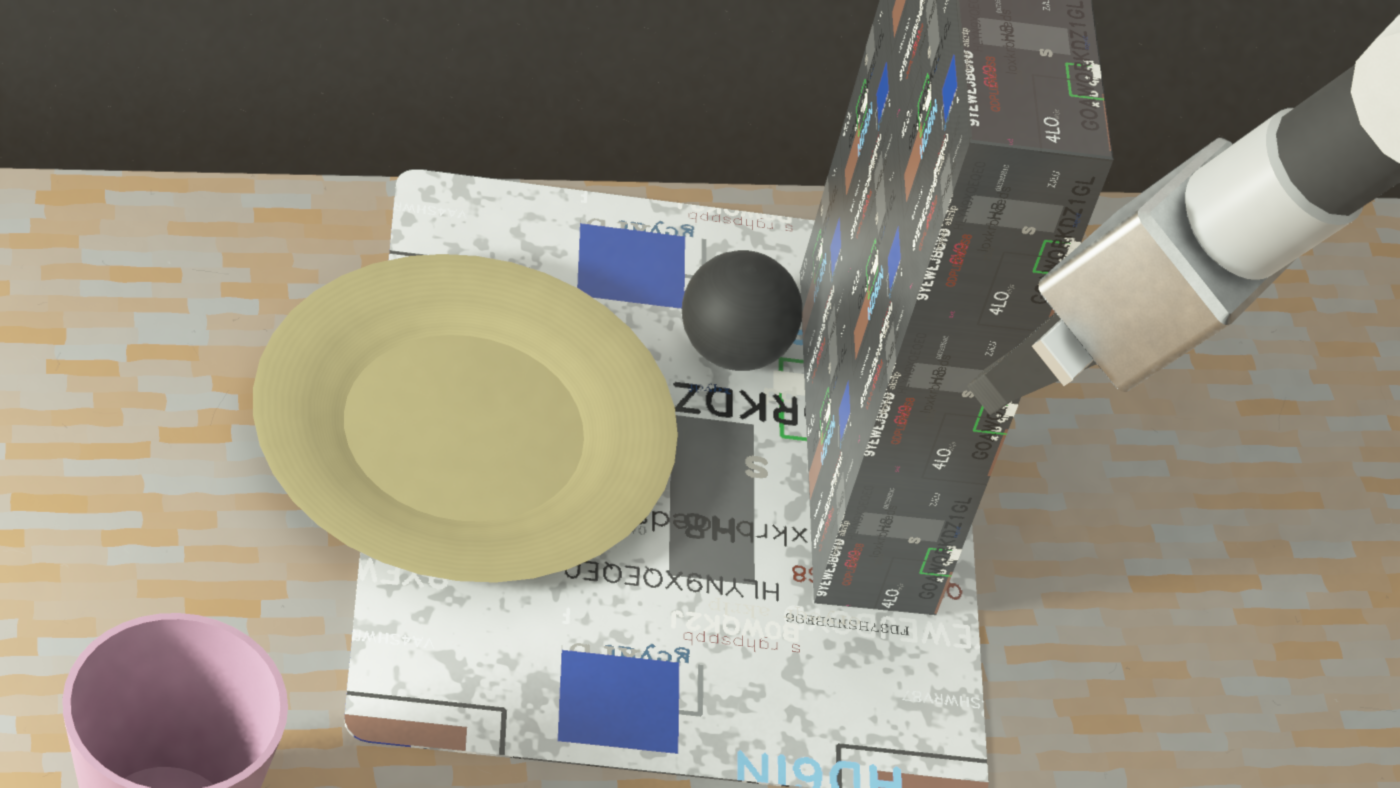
Operator: What's the distance to the ball seen at (742, 310) from the camera position? Roughly is fine.
Robot: ~1.5 m.
Operator: How far is the box seen at (937, 274) from where the picture was taken? Roughly is fine.
Robot: ~1.3 m.
Operator: Estimate how far from the lens the plate seen at (464, 418) is. Roughly is fine.
Robot: ~1.5 m.
Operator: What's the as-the-crow-flies distance from the ball seen at (742, 310) to the box seen at (937, 274)? Roughly is fine.
Robot: ~0.2 m.
Operator: The plate seen at (464, 418) to point (922, 306), how far? Roughly is fine.
Robot: ~0.3 m.
Operator: How far does the camera sit from point (249, 743)? Roughly is fine.
Robot: ~1.3 m.
Operator: Give me the depth of point (1014, 427). Roughly is fine.
Robot: ~1.5 m.
Operator: What's the camera depth reading for point (878, 482)? Roughly is fine.
Robot: ~1.4 m.
